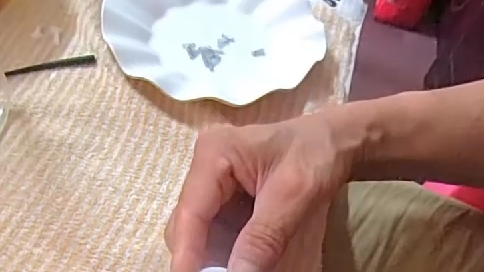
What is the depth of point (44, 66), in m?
0.41
